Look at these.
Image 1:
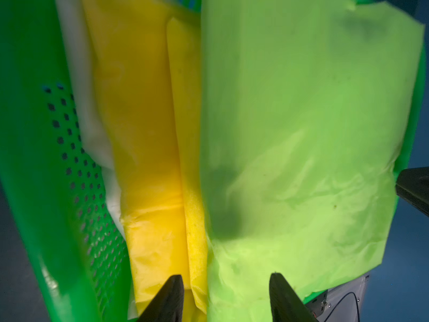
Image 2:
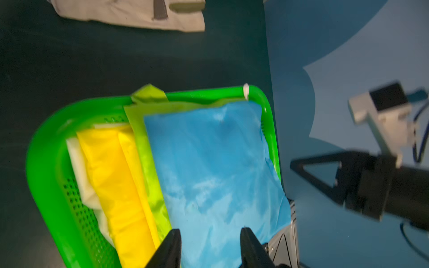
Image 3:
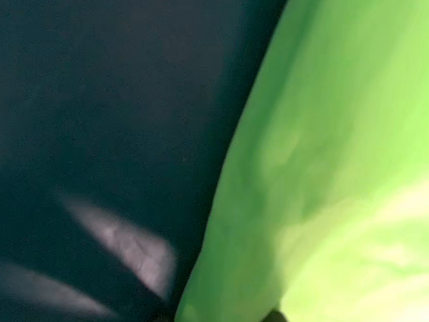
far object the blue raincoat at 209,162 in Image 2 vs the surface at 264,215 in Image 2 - the surface at 264,215 in Image 2
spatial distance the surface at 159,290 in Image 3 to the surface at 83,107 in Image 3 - 0.06 m
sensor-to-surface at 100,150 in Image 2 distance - 0.17 m
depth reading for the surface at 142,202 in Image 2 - 0.20 m
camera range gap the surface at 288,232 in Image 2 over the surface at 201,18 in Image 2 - 0.27 m
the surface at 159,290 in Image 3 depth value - 0.10 m
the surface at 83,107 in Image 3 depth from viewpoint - 0.06 m
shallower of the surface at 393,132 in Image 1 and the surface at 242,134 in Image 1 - the surface at 242,134 in Image 1
